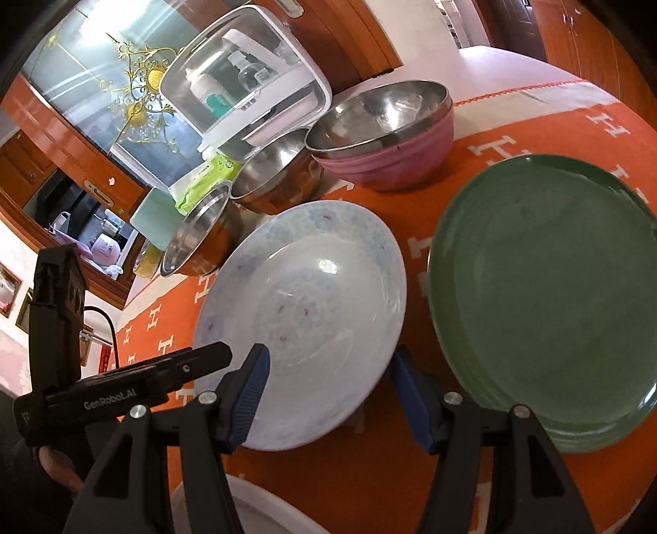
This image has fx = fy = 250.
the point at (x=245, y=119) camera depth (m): 0.36
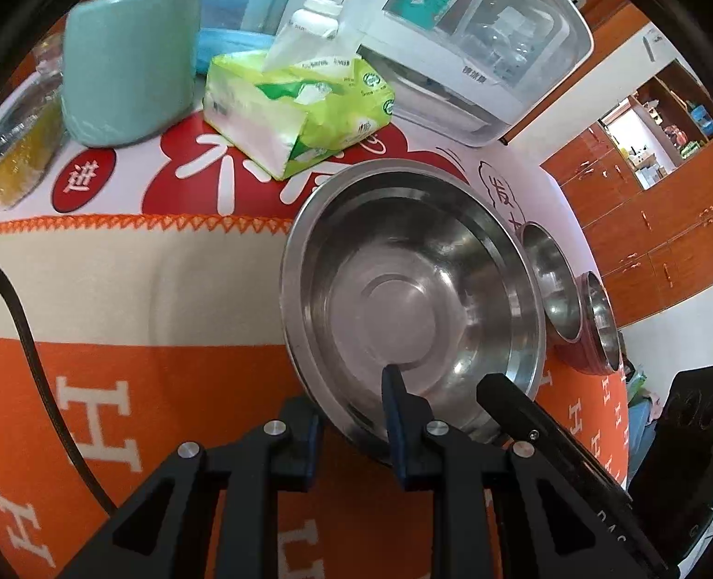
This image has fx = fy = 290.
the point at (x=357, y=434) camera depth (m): 0.09
